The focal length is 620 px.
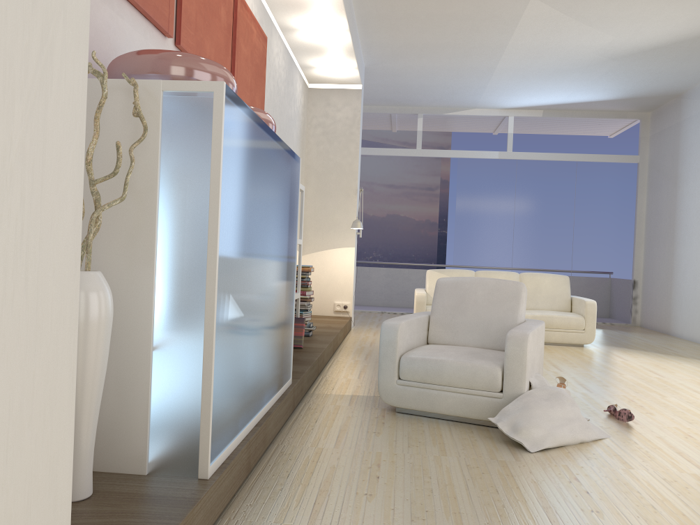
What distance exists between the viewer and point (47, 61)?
104 centimetres

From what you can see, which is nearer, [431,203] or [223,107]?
[223,107]

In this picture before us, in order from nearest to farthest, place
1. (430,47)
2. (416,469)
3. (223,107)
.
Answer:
(223,107)
(416,469)
(430,47)

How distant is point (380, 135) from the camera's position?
55.5 feet

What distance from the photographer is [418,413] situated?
3.83 m

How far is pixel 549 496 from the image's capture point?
2.59m

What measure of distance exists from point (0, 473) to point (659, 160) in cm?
1063

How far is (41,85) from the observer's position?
3.38 ft

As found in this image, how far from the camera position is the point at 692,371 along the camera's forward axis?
5.99 m

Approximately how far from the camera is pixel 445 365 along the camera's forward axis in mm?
3719

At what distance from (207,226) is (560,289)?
669 centimetres

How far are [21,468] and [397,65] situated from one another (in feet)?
26.4

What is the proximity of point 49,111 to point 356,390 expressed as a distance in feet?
12.0

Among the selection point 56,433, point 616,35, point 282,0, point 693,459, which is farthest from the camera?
point 616,35

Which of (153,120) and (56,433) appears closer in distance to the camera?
(56,433)

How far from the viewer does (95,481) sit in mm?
2106

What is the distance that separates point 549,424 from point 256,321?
170 cm

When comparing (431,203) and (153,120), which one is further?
(431,203)

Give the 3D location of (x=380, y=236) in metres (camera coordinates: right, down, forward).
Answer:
(0.81, -0.69, 16.51)

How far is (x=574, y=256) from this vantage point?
10496 millimetres

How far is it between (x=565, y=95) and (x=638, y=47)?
2.20 meters

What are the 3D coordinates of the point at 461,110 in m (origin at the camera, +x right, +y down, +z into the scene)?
(1.91, -2.60, 10.61)

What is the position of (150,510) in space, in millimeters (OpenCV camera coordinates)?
(-612, 761, 1892)
